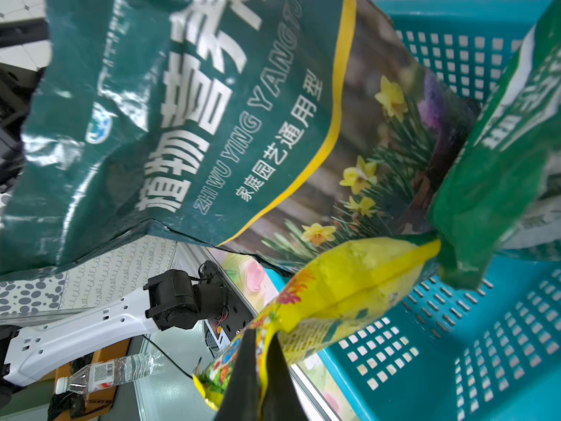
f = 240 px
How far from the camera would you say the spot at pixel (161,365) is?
I'd estimate 657mm.

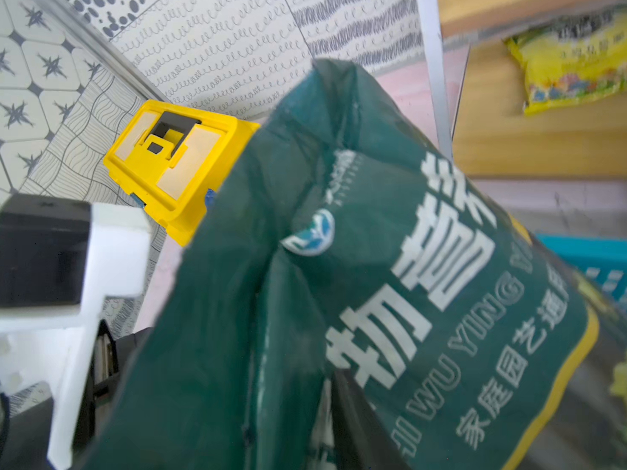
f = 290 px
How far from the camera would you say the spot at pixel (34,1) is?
I'd estimate 454mm.

